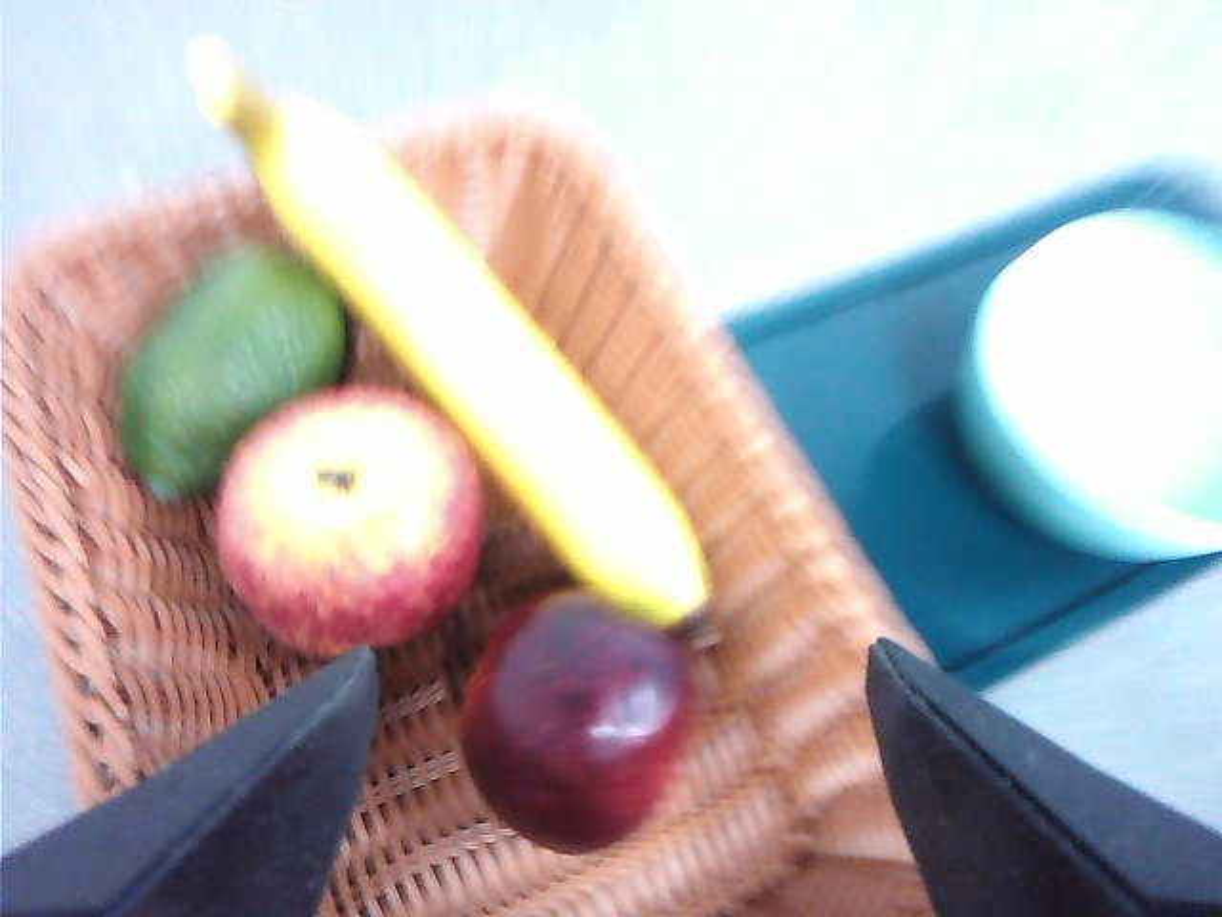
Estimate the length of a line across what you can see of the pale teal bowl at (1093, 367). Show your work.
Actual size: about 12.2 cm
Edges: (1090, 218), (1090, 551)
Size in the image = 551 - 218 = 333 px
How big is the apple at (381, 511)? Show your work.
Actual size: about 6.6 cm
Edges: (219, 545), (479, 492)
Size in the image = sqrt((479 - 219)^2 + (545 - 492)^2) = 265 px
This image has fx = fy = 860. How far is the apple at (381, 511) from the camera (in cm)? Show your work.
Depth = focal length * actual size / size in the image = 860 * 6.6 / 265 = 21.4 cm
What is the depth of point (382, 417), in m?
0.232
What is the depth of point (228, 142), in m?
0.372
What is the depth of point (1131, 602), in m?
0.308
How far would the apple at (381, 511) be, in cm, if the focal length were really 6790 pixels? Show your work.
Depth = focal length * actual size / size in the image = 6790 * 6.6 / 265 = 169.1 cm
